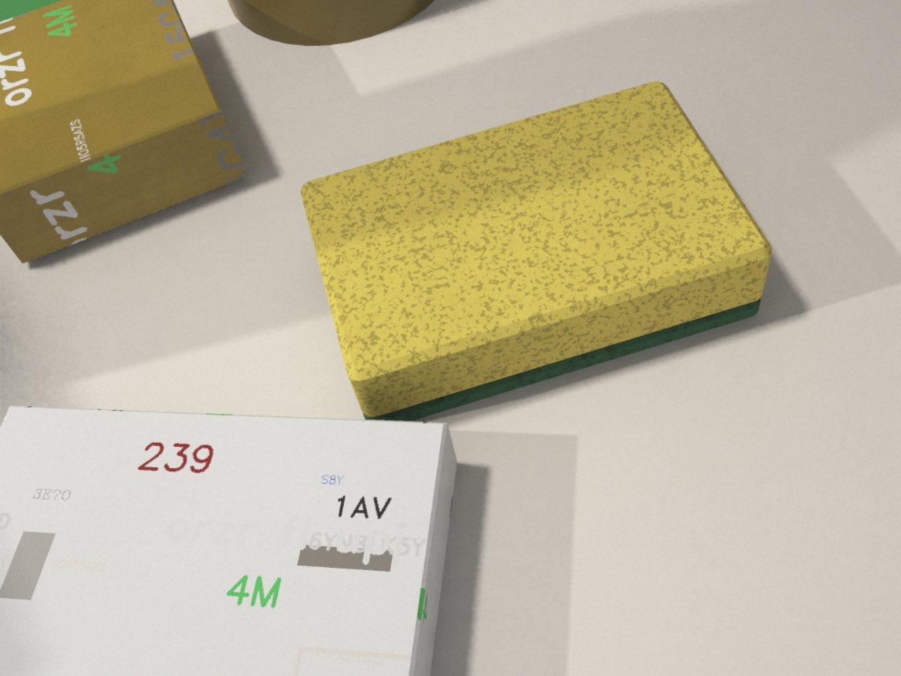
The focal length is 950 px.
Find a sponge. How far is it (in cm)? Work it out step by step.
Location: (531, 252)
Edge pixels: (330, 309), (736, 192)
Size in pixels = √((736 - 330)² + (309 - 192)²) = 423 px
Real size ≈ 10.8 cm
Depth = focal length · real size / size in pixels = 950 · 10.8 / 423 = 24.3 cm
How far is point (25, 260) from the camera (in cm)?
29.5
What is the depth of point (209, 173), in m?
0.30
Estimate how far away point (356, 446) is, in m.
0.22
